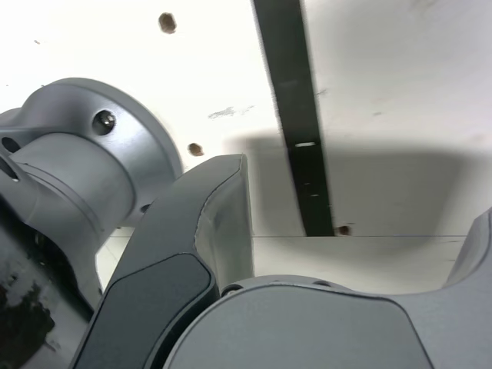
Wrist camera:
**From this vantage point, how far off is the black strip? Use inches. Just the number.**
4.9

